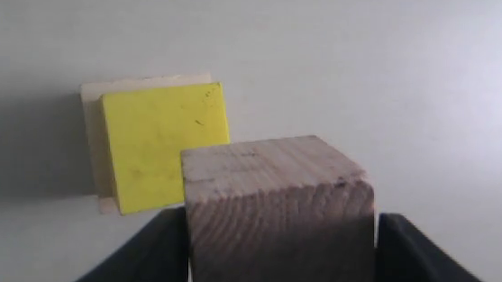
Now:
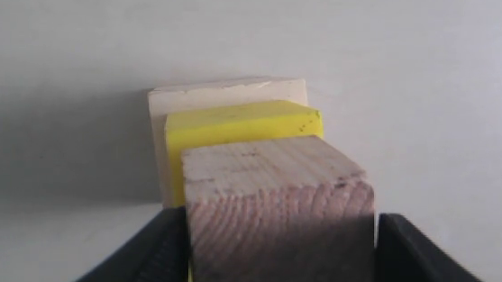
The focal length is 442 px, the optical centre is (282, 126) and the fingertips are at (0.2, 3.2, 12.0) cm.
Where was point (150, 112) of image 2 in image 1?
[83, 106]
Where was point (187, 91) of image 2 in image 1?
[113, 82]
